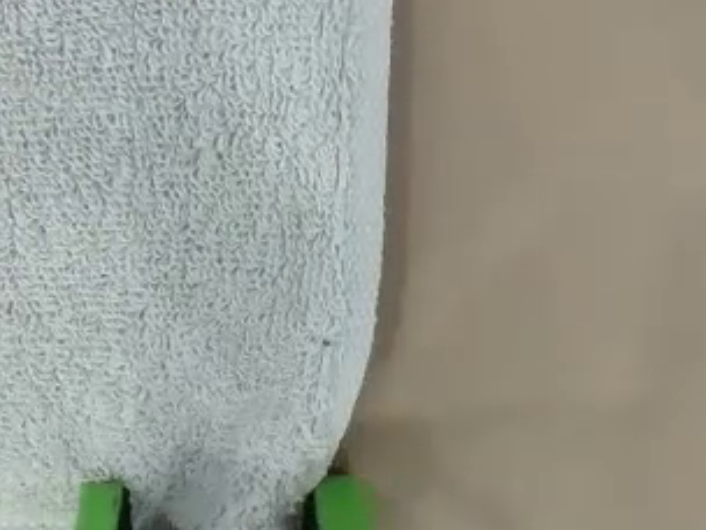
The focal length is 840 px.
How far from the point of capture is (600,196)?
14.0 centimetres

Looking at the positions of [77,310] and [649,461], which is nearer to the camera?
[77,310]

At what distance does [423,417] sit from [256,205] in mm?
48

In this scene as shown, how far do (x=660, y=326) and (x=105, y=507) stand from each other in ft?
0.343

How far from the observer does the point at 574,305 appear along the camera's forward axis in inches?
5.74

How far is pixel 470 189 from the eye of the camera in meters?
0.137

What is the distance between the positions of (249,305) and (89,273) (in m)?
0.027

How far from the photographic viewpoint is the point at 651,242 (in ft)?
0.473

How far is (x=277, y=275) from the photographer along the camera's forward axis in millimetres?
138

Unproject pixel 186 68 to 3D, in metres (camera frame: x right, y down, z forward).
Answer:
(-0.025, -0.031, 0.126)

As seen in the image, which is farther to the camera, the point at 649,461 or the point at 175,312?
the point at 649,461

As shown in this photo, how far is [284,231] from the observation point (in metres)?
0.136

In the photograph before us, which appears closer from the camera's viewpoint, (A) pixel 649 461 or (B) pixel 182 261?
(B) pixel 182 261

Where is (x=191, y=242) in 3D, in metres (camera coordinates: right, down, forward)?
(-0.026, -0.004, 0.135)

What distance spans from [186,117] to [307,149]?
0.020 meters

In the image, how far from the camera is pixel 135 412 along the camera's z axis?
142 mm

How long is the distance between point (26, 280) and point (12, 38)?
0.040 meters

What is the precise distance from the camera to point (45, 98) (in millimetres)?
125

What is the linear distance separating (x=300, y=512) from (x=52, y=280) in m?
0.060

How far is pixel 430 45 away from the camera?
0.129 metres

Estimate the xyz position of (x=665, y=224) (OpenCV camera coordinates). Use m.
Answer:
(0.056, -0.007, 0.143)
